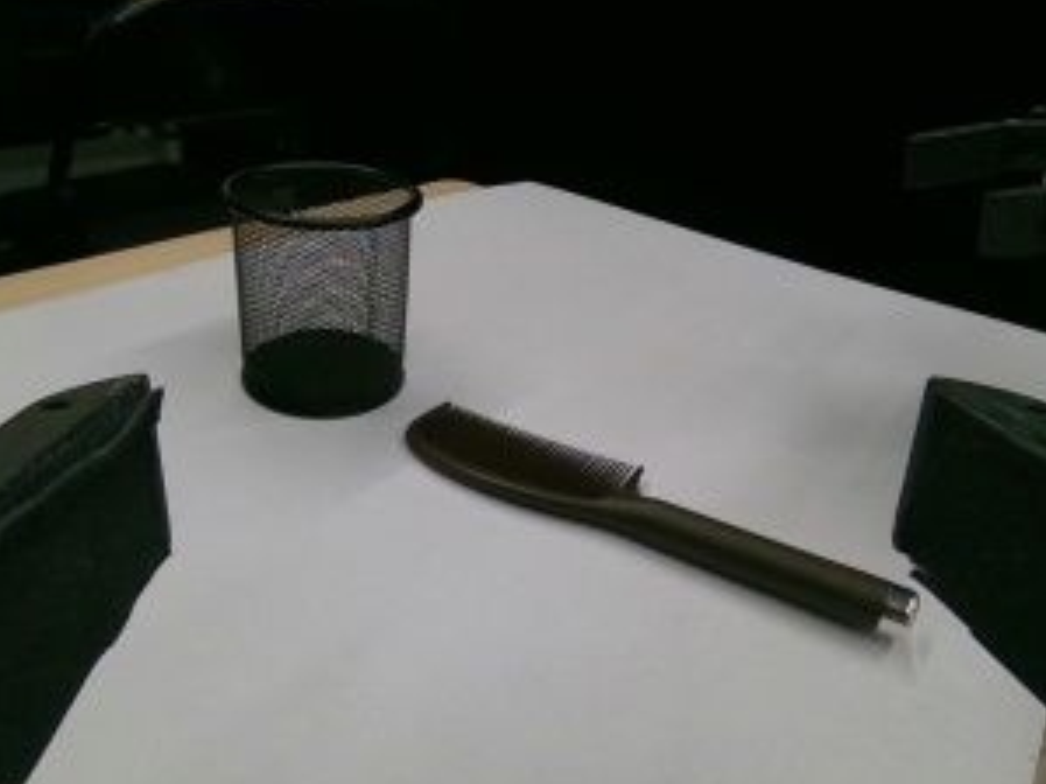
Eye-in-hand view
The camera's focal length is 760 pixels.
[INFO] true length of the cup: 12.6 cm
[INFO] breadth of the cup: 7.5 cm
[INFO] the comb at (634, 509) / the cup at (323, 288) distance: 16.1 cm
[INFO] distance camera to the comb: 30.7 cm
